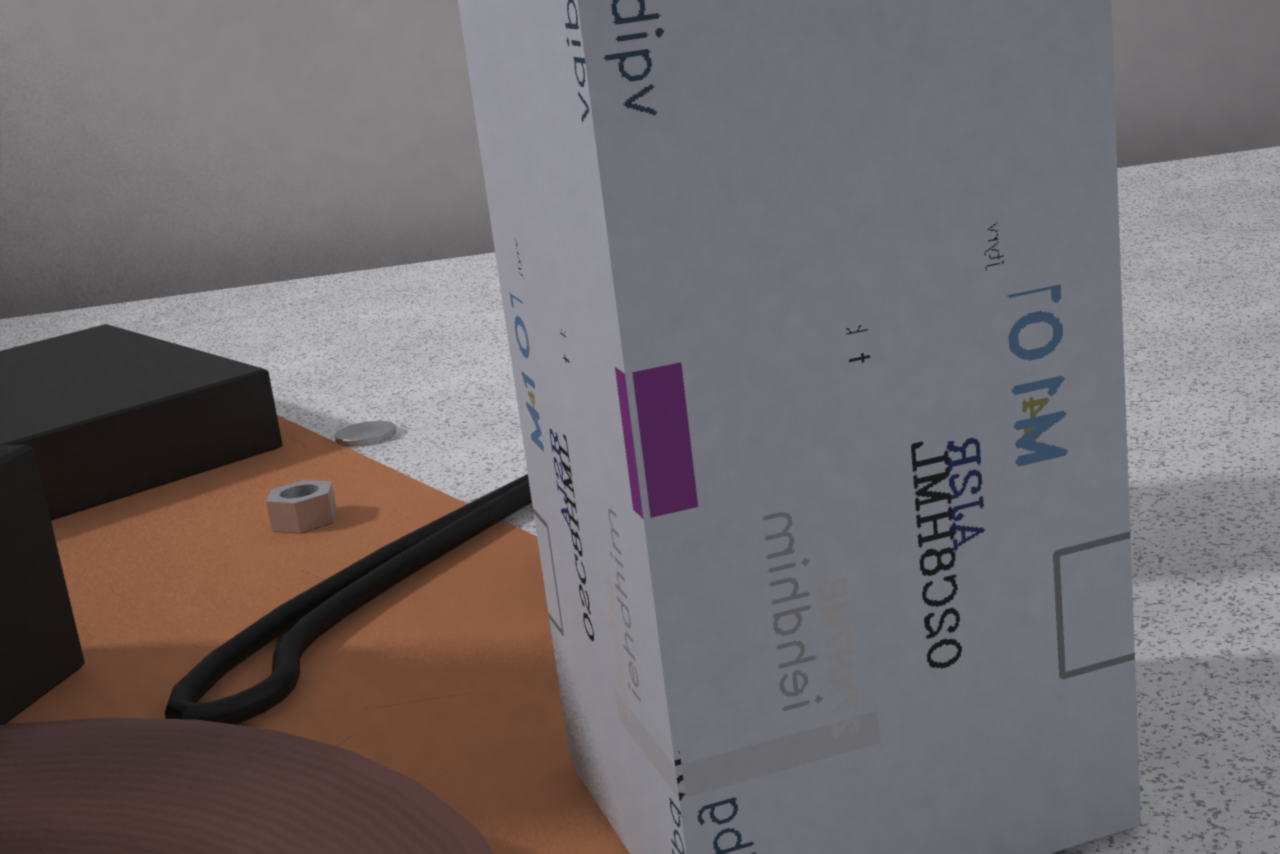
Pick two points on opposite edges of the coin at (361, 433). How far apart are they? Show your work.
Physical span ≈ 1.8 cm
Edges: (335, 438), (395, 428)
Apparent span = √((395 - 335)² + (438 - 428)²) = 61 px
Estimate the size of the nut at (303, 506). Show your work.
Physical span ≈ 1.7 cm
Edges: (268, 513), (334, 500)
Apparent span = √((334 - 268)² + (513 - 500)²) = 67 px
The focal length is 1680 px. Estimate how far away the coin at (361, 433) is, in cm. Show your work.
Depth = focal length · physical span / apparent span = 1680 · 1.8 / 61 = 49.6 cm
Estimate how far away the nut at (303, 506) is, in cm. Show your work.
Depth = focal length · physical span / apparent span = 1680 · 1.7 / 67 = 42.6 cm
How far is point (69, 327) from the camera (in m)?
0.725
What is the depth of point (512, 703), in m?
0.324
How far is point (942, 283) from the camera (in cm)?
22.3
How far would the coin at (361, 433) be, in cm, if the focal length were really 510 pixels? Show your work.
Depth = focal length · physical span / apparent span = 510 · 1.8 / 61 = 15.0 cm
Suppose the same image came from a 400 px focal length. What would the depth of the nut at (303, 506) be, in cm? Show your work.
Depth = focal length · physical span / apparent span = 400 · 1.7 / 67 = 10.1 cm
